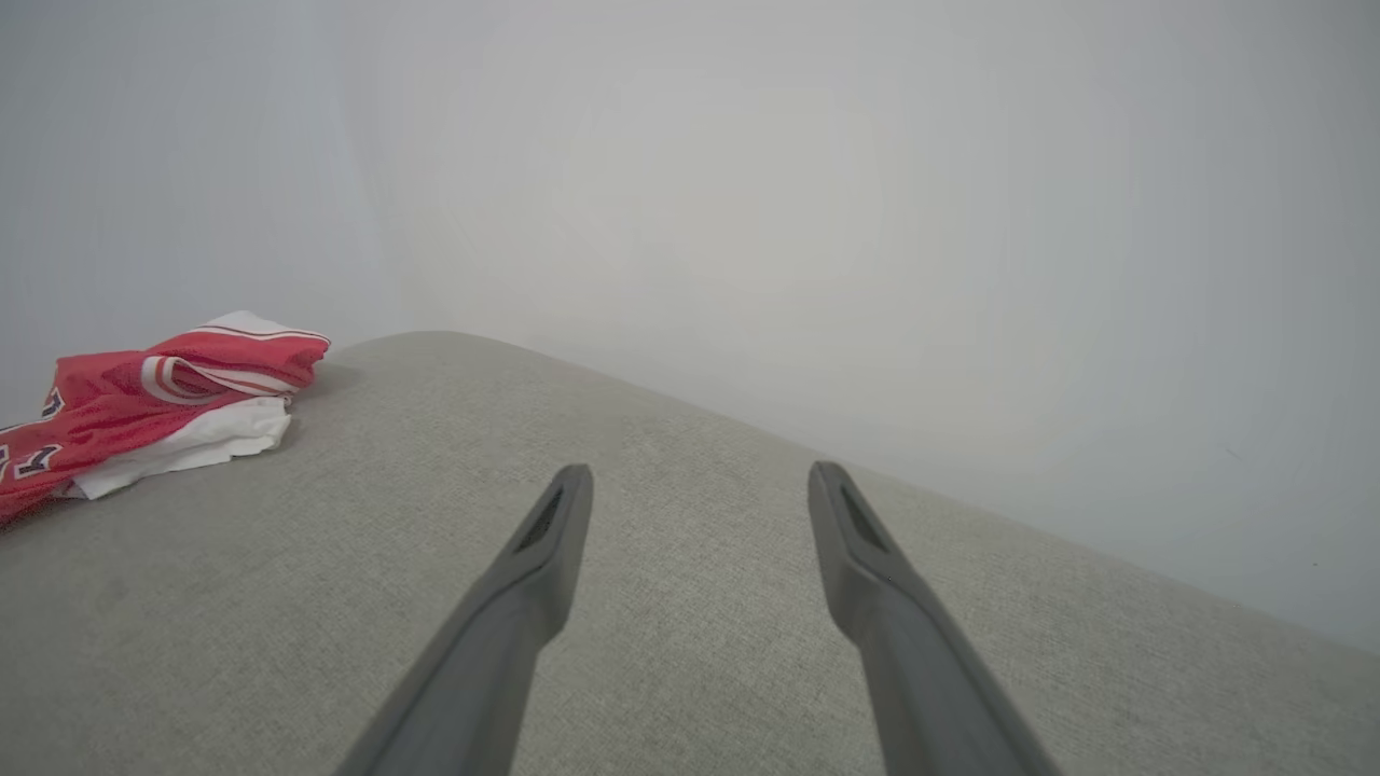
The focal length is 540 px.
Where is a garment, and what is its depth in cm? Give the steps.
Location: (161, 403)
Endpoints: (141, 350), (176, 471)
Apparent size = √((176 - 141)² + (471 - 350)²) = 126 px
Physical size ≈ 8.0 cm
Distance = focal length × physical size / apparent size = 540 × 8.0 / 126 = 34.3 cm
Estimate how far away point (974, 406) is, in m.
0.44
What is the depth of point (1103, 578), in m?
0.29
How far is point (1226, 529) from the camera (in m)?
0.38
